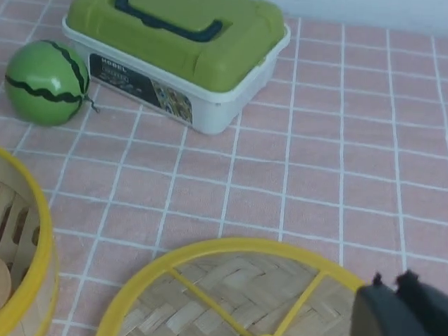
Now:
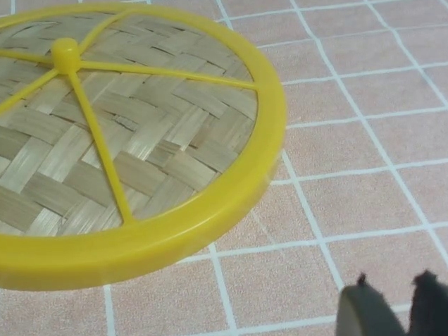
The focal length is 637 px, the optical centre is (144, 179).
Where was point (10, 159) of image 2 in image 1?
out of view
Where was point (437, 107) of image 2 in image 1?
out of view
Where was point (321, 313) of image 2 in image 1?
out of view
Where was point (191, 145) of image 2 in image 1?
out of view
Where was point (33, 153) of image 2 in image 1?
out of view
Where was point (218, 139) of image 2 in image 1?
out of view
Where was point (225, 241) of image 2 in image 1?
out of view
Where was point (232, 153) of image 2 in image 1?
out of view
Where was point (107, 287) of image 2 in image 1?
out of view
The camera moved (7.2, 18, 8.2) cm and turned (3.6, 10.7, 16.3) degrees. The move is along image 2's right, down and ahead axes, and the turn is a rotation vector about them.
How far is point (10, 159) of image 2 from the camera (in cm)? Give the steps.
Same point in image 1: out of view, so can't triangulate
Estimated depth ≈ 29.7 cm
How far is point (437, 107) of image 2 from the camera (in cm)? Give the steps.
Same point in image 1: out of view, so can't triangulate
Estimated depth ≈ 34.7 cm
